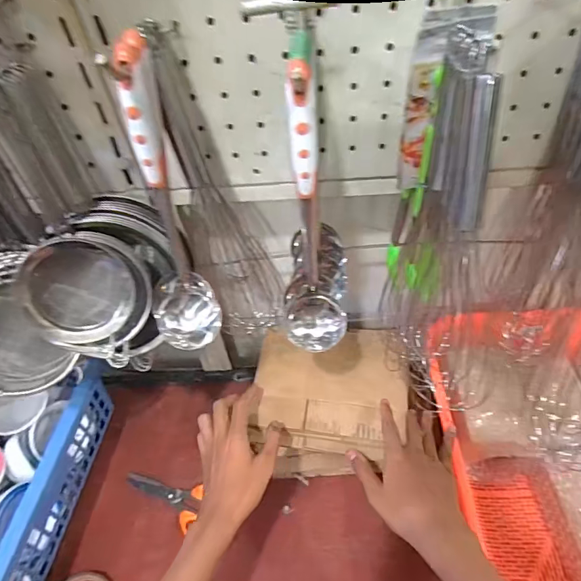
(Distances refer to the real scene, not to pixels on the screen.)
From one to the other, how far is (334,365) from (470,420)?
7.59 inches

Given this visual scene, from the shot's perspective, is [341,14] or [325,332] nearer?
[341,14]

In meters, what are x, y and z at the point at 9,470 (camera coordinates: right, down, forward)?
(-0.374, 0.240, 0.561)

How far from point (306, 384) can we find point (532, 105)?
16.11 inches

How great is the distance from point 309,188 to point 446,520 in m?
0.316

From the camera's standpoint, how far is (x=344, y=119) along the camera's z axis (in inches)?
16.16

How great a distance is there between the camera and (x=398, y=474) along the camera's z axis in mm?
430

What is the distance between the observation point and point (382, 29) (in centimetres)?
35.5

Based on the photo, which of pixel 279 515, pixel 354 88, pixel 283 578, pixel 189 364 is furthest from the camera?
pixel 189 364

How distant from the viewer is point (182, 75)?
381 mm

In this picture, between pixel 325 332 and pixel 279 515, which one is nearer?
pixel 325 332

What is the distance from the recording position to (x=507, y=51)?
36.3cm

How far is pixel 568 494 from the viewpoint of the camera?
0.483m

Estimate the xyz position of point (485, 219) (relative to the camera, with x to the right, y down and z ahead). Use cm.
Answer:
(26.2, -9.5, 56.5)

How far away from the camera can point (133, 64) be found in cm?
28.0

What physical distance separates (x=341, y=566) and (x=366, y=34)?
591 mm

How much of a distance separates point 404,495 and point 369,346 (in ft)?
0.752

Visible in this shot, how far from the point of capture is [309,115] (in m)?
0.287

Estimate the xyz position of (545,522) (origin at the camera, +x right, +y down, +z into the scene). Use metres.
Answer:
(0.328, 0.298, 0.537)

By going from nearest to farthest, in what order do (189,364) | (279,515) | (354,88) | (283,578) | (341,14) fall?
(341,14) < (354,88) < (283,578) < (279,515) < (189,364)

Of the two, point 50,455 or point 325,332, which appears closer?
point 325,332

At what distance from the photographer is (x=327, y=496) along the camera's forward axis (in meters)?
0.591

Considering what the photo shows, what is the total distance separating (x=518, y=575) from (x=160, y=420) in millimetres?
547
